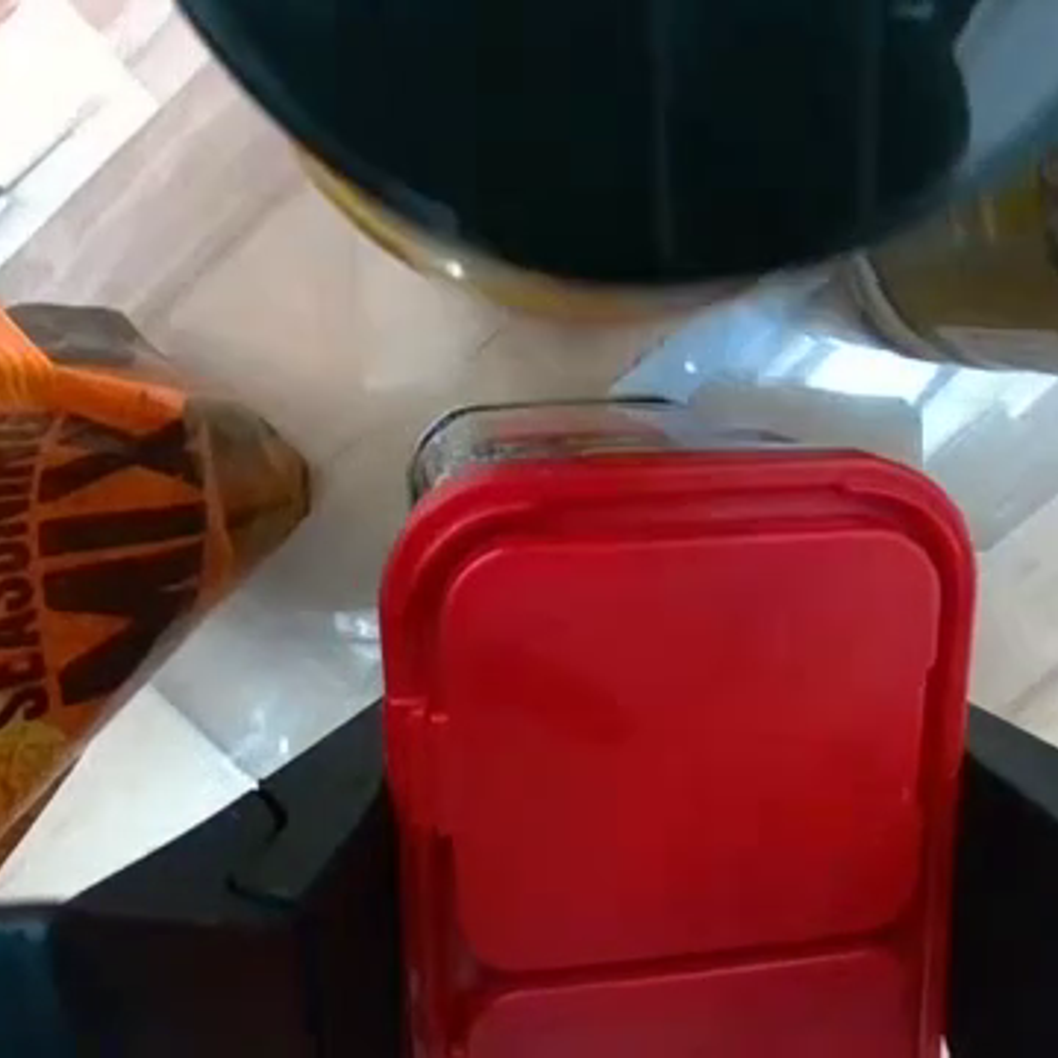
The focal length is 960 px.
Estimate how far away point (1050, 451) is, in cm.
15.6
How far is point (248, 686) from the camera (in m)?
0.163
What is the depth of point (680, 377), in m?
0.152
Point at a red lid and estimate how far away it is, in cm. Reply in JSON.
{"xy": [677, 615], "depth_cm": 6.9}
